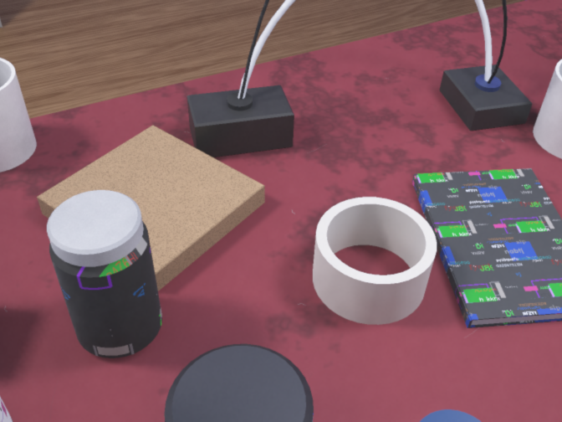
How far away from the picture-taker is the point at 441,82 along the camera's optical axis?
0.718 m

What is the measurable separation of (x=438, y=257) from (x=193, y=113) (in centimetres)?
26.3

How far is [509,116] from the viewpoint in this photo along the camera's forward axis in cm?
67.1

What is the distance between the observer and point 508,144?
659 millimetres

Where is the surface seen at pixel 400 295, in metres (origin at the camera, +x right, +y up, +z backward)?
(0.087, -0.062, -0.470)

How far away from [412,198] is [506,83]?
0.654 ft

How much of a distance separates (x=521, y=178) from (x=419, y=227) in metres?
0.163

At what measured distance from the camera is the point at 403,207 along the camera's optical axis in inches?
20.28

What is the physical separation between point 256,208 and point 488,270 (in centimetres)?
20.6

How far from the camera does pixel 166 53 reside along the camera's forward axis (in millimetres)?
2215

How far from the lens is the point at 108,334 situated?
1.433ft

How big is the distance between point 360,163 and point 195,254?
0.650 feet

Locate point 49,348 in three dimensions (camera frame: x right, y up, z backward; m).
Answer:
(-0.167, -0.099, -0.468)

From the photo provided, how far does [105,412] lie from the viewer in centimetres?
43.3

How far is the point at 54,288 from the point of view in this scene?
508 millimetres

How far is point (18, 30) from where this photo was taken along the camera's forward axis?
2299 millimetres

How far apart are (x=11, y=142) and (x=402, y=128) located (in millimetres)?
385

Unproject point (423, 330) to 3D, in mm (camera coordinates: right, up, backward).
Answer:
(108, -91, -487)
